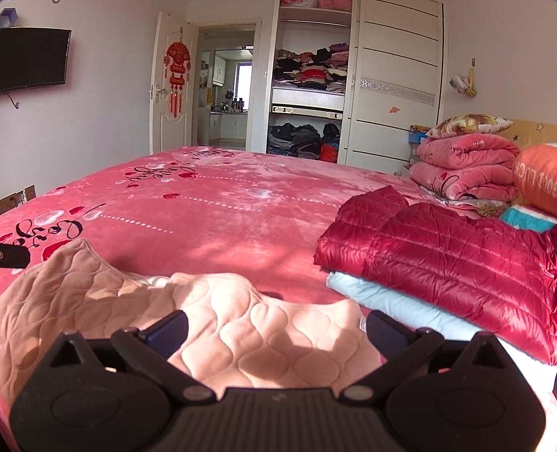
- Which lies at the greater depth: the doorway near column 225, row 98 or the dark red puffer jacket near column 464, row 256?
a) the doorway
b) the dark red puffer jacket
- a)
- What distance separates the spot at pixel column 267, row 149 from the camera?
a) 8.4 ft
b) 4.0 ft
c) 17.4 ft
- a)
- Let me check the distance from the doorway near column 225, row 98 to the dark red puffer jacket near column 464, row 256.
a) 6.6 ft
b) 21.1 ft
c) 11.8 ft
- b)
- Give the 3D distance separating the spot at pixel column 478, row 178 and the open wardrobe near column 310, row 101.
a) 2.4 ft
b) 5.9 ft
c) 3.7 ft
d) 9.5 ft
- b)
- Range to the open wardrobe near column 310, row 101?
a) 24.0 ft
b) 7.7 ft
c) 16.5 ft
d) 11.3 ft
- b)
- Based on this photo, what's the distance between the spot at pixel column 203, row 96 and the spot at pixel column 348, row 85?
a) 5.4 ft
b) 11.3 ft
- b)
